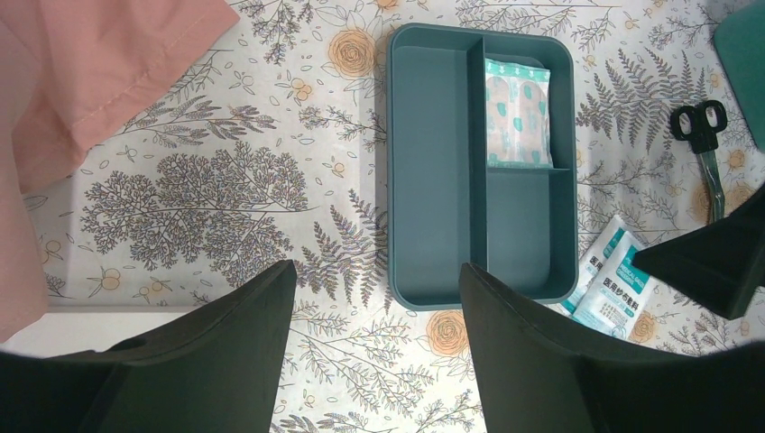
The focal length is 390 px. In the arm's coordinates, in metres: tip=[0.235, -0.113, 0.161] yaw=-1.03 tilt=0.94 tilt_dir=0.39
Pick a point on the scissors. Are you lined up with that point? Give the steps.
Scissors: pixel (702, 135)
Where the gripper would land if lowered straight down: (340, 254)
Offset right in the image ≈ 0.345 m
Offset up in the image ≈ 0.114 m
Image right, in the arm's axes = (cos(yaw), sin(yaw)) = (cos(-1.03), sin(-1.03)) = (0.515, -0.857)
Image up, in the arm's axes = (-sin(yaw), cos(yaw)) = (0.857, 0.515)
Move = offset right × image right + offset up × image up = 0.345 × (0.515, -0.857) + 0.114 × (0.857, 0.515) = (0.275, -0.237) m
New position = tip + move = (0.235, -0.113) + (0.275, -0.237) = (0.510, -0.350) m
Distance to move = √(0.275² + (-0.237)²) = 0.363 m
Lined up (within 0.02 m)? 0.363 ≥ 0.02, so no
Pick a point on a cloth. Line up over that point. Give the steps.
Cloth: pixel (99, 53)
Where the gripper would land if lowered straight down: (340, 254)
Offset right in the image ≈ -0.168 m
Offset up in the image ≈ 0.137 m
Image right, in the arm's axes = (cos(yaw), sin(yaw)) = (cos(-1.03), sin(-1.03)) = (0.515, -0.857)
Image up, in the arm's axes = (-sin(yaw), cos(yaw)) = (0.857, 0.515)
Move = offset right × image right + offset up × image up = -0.168 × (0.515, -0.857) + 0.137 × (0.857, 0.515) = (0.031, 0.215) m
New position = tip + move = (0.235, -0.113) + (0.031, 0.215) = (0.266, 0.102) m
Distance to move = √(0.031² + 0.215²) = 0.217 m
Lined up before the move (within 0.02 m)? 0.217 ≥ 0.02, so no
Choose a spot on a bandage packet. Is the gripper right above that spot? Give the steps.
Bandage packet: pixel (516, 81)
Where the gripper would land if lowered straight down: (340, 254)
Offset right in the image ≈ 0.148 m
Offset up in the image ≈ 0.148 m
Image right, in the arm's axes = (cos(yaw), sin(yaw)) = (cos(-1.03), sin(-1.03)) = (0.515, -0.857)
Image up, in the arm's axes = (-sin(yaw), cos(yaw)) = (0.857, 0.515)
Move = offset right × image right + offset up × image up = 0.148 × (0.515, -0.857) + 0.148 × (0.857, 0.515) = (0.203, -0.051) m
New position = tip + move = (0.235, -0.113) + (0.203, -0.051) = (0.438, -0.164) m
Distance to move = √(0.203² + (-0.051)²) = 0.209 m
Lined up (within 0.02 m)? 0.209 ≥ 0.02, so no
